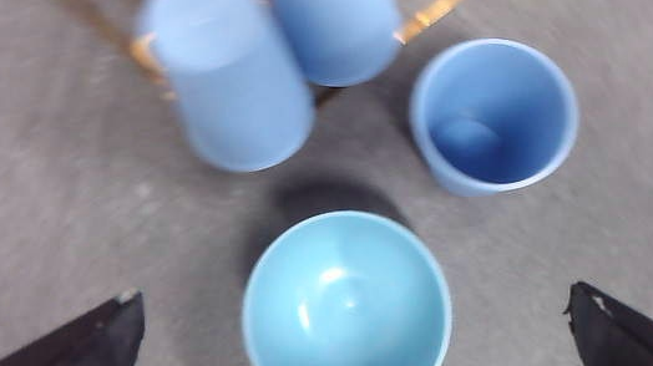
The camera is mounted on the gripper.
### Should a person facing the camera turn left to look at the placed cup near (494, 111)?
Yes.

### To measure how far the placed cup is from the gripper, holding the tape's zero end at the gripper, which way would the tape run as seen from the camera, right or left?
Right.

